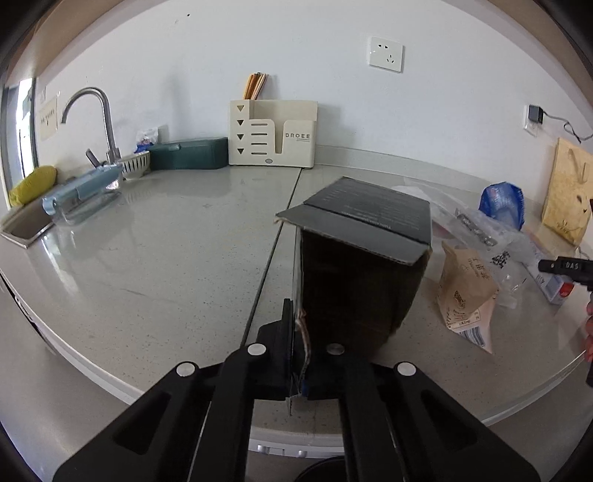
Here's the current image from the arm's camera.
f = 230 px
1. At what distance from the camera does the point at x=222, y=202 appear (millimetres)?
I'd estimate 331 millimetres.
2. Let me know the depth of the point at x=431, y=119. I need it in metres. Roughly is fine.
Its depth is about 0.47 metres.
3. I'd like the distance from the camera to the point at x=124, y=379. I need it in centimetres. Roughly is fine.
Maybe 10 centimetres.
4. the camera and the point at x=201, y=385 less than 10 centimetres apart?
yes
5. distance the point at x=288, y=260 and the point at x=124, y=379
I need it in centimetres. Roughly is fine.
That's roughly 18 centimetres.
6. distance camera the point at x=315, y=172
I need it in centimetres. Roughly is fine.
I'd estimate 50 centimetres.
